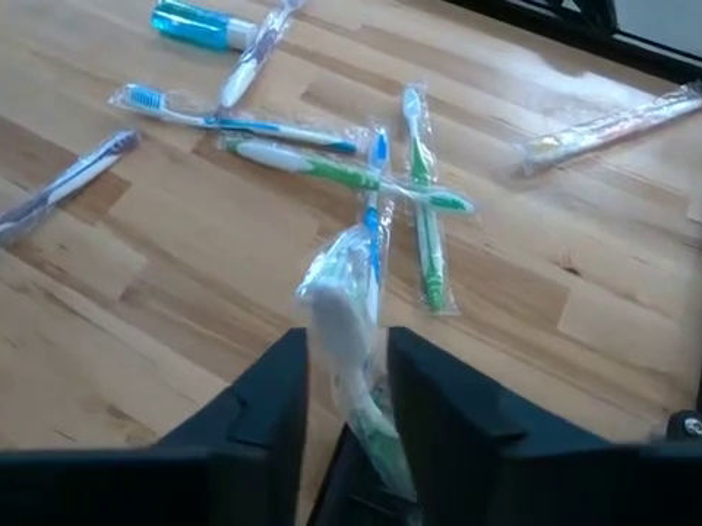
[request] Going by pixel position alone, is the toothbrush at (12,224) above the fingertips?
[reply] yes
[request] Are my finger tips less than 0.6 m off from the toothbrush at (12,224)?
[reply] yes
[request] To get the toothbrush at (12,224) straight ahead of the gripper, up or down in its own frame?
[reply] down
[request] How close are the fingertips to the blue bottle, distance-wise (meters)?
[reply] 0.38
